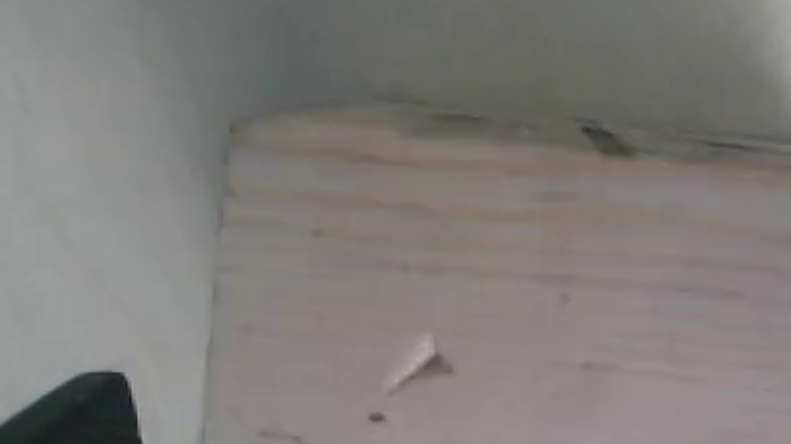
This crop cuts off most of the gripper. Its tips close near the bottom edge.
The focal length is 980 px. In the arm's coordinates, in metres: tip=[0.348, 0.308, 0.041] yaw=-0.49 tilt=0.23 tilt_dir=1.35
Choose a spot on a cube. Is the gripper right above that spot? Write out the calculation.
Cube: pixel (596, 399)
Where the gripper would land: (525, 434)
Gap right in the image ~ 0.007 m
Gap up in the image ~ 0.015 m
Image right, in the arm's axes = (cos(yaw), sin(yaw)) = (cos(-0.49), sin(-0.49)) = (0.882, -0.471)
Image up, in the arm's axes = (-sin(yaw), cos(yaw)) = (0.471, 0.882)
Move = gap right * image right + gap up * image up = 0.007 * (0.882, -0.471) + 0.015 * (0.471, 0.882) = (0.013, 0.010) m
Goal = tip + move = (0.348, 0.308) + (0.013, 0.010) = (0.361, 0.318) m
Length of the move = sqrt(0.013**2 + 0.010**2) = 0.016 m
Lined up (within 0.02 m)? 0.016 < 0.02, so yes
